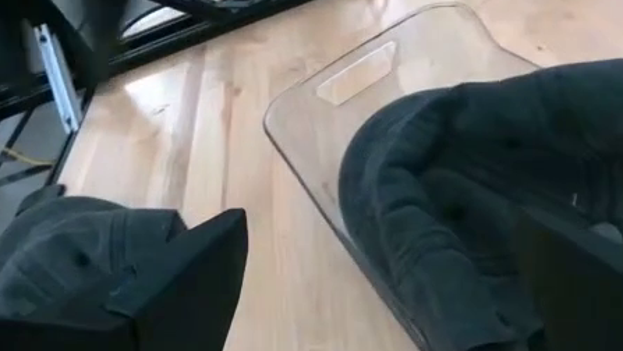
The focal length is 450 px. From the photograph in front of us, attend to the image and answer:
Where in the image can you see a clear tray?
(367, 68)

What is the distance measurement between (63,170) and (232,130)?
0.237m

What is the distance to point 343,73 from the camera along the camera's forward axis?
49.6 cm

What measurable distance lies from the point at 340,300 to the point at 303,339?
3.7 centimetres

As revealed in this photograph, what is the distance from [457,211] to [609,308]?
184 millimetres

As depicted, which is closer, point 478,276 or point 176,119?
point 478,276

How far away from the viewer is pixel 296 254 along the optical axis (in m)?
0.365

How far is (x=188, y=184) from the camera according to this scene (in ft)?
1.536

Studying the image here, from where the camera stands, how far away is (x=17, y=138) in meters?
2.792

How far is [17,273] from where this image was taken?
13.94 inches

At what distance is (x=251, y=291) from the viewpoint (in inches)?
14.09

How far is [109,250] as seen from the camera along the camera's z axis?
1.202 ft

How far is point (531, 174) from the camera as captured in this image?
233 mm

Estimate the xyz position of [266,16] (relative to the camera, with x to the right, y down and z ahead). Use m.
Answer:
(-0.064, -0.230, 0.642)

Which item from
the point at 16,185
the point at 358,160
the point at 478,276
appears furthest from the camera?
the point at 16,185

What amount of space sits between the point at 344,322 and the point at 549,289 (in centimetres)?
24.0

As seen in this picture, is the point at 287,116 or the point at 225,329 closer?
the point at 225,329

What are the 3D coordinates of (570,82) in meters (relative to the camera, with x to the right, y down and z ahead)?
(0.123, -0.044, 0.205)
